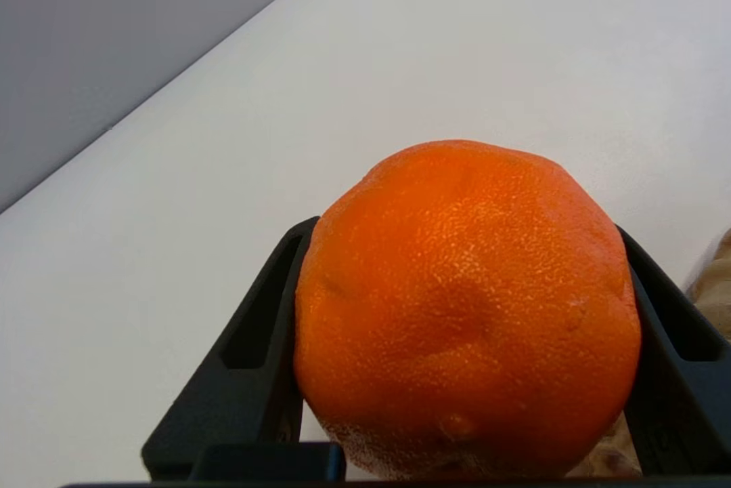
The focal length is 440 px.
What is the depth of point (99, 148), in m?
0.181
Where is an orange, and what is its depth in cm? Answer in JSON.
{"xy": [468, 329], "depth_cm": 6.6}
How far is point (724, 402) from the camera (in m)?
0.067
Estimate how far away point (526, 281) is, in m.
0.067
